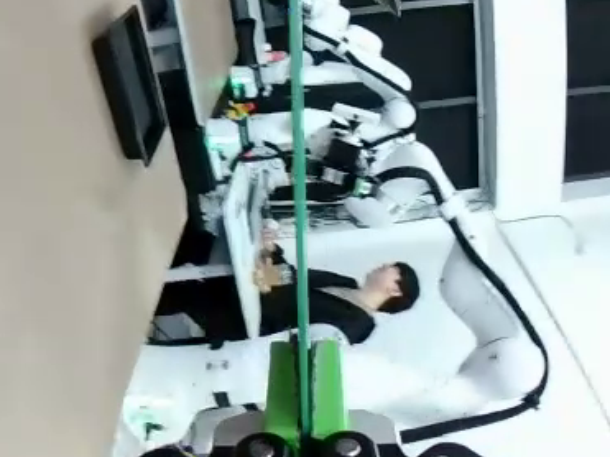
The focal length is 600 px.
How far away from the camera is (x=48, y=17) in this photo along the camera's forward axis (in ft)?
1.76

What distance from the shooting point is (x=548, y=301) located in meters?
4.01

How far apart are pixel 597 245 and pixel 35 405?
477.8 centimetres

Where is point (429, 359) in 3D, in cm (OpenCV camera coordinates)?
(82.0, 86.2, 380.5)

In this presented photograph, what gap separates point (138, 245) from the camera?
0.75m

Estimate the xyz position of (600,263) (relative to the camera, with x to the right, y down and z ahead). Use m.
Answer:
(2.294, 0.284, 4.236)

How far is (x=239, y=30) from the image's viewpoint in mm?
3430

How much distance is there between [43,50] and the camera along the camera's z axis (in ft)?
1.72

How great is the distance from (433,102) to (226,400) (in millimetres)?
4294

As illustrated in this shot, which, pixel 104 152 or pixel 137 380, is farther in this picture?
pixel 137 380

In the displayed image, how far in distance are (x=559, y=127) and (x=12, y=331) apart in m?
4.99

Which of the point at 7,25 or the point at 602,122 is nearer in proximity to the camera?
the point at 7,25

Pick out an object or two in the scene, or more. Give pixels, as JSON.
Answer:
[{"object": "PCB", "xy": [296, 140]}]

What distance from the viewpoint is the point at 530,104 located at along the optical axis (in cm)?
460.3

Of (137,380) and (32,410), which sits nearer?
(32,410)

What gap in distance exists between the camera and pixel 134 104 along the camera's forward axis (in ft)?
2.47

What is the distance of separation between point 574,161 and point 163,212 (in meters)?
4.93

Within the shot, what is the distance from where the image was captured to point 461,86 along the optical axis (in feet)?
15.72
